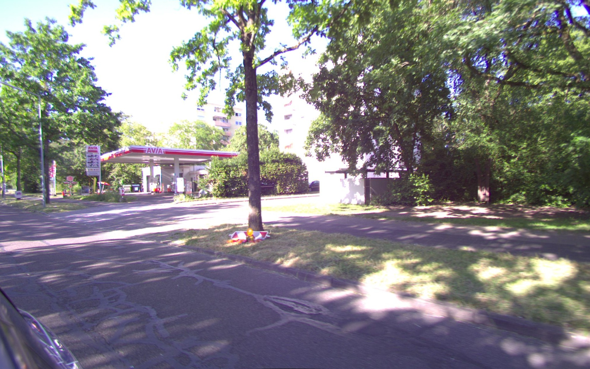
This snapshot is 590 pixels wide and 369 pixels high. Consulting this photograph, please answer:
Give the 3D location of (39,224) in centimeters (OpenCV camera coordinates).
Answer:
(-1202, 190, 1467)

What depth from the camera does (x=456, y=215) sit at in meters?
12.7

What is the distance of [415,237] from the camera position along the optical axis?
7676 mm

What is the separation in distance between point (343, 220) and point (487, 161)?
12787 mm

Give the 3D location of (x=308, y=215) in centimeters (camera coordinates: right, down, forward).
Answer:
(79, 137, 1350)

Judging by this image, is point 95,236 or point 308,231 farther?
point 95,236

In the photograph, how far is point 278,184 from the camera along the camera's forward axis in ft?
96.4

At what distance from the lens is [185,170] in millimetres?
49445

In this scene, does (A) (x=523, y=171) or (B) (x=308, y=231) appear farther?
(A) (x=523, y=171)

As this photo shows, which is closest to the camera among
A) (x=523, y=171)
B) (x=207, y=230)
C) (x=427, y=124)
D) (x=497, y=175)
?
(x=207, y=230)

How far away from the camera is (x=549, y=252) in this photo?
591 centimetres

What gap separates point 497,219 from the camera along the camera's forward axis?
11102mm

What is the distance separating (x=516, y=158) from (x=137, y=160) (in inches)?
1641

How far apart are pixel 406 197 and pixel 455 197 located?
466 cm

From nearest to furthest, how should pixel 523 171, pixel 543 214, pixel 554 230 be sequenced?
pixel 554 230
pixel 543 214
pixel 523 171

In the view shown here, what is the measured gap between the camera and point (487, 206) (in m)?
15.4

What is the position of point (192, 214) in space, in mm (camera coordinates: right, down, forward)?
(-5209, 1600, 16354)

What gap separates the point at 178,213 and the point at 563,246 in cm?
1613

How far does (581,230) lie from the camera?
771cm

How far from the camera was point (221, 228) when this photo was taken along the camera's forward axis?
10.1 meters

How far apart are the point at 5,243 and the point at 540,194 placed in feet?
74.6

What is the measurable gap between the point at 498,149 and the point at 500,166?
1.11 m

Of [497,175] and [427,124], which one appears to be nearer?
[427,124]
